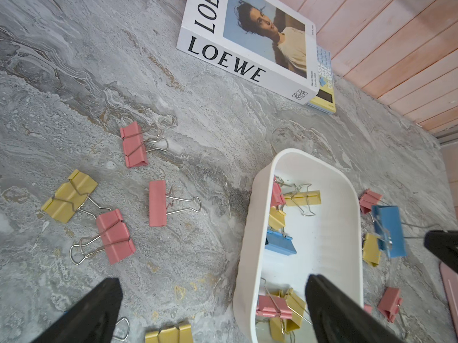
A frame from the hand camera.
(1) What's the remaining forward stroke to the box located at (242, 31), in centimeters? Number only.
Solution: 33.5
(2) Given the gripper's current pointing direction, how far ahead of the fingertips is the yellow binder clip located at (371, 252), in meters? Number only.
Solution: 0.191
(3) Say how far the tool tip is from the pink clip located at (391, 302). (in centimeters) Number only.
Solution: 42.4
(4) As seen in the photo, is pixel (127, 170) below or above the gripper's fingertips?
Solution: above
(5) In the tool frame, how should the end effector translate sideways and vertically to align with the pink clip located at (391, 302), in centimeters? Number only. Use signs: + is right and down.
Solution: +30.7, +25.3
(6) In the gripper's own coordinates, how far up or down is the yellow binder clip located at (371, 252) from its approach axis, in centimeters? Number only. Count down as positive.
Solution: +19.2
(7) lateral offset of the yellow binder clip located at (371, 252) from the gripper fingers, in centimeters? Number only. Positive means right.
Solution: +28.4
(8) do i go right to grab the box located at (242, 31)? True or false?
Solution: true
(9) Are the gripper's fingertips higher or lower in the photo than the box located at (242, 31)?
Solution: lower
